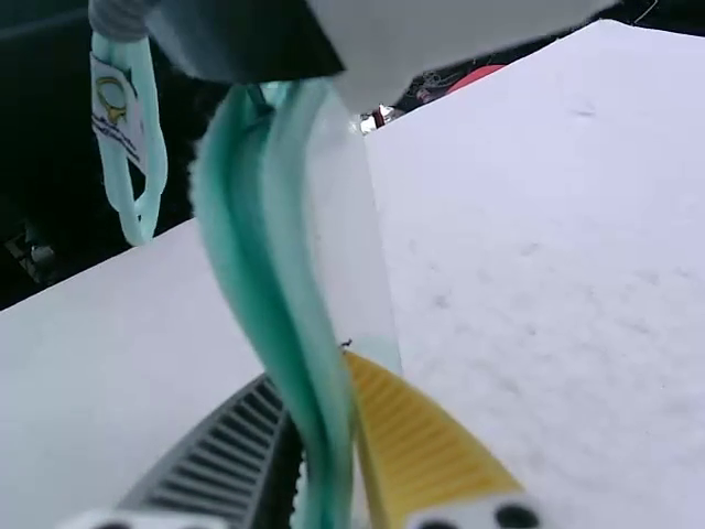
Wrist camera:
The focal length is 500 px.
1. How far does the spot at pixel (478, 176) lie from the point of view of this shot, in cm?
About 43.5 centimetres
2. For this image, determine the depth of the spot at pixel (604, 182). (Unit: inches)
About 15.7 inches
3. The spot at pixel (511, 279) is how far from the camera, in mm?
About 340 millimetres
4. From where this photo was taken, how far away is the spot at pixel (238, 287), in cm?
About 10.3 centimetres
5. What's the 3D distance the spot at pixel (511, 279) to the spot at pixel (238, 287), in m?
About 0.271 metres
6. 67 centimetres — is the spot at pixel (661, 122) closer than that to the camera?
Yep
